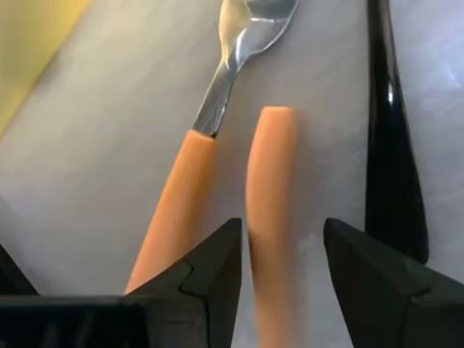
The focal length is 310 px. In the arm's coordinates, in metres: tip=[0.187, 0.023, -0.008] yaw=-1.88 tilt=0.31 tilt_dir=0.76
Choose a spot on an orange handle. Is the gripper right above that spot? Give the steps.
Orange handle: pixel (270, 193)
Where the gripper would land: (285, 231)
Error right in the picture ≈ -0.005 m
Error up in the picture ≈ 0.014 m
Picture right, in the arm's axes = (cos(yaw), sin(yaw)) = (cos(-1.88), sin(-1.88)) = (-0.304, -0.953)
Picture up, in the arm's axes = (-sin(yaw), cos(yaw)) = (0.953, -0.304)
Move = error right × picture right + error up × picture up = -0.005 × (-0.304, -0.953) + 0.014 × (0.953, -0.304) = (0.015, 0.001) m
Goal = tip + move = (0.187, 0.023) + (0.015, 0.001) = (0.202, 0.024) m
Distance to move = √(0.015² + 0.001²) = 0.015 m
Lined up (within 0.02 m)? 0.015 < 0.02, so yes
